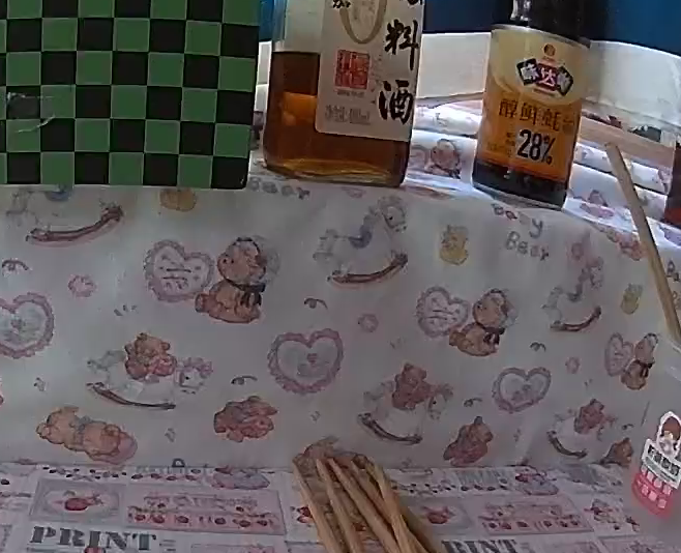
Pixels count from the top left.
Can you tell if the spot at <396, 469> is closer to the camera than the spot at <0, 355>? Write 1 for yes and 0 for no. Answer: 0
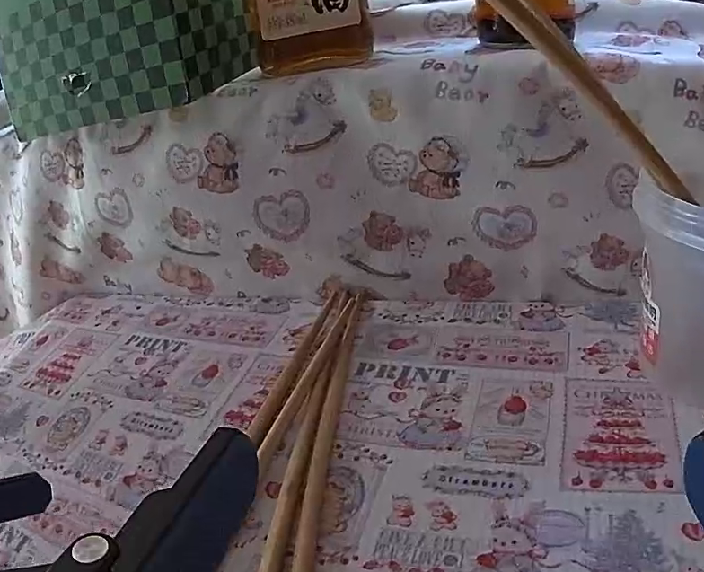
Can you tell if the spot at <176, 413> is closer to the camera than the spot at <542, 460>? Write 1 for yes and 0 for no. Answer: 0
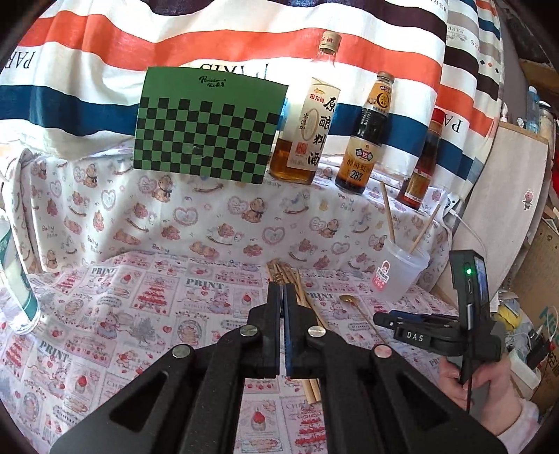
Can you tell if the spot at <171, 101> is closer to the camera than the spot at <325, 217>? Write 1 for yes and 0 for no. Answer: 1
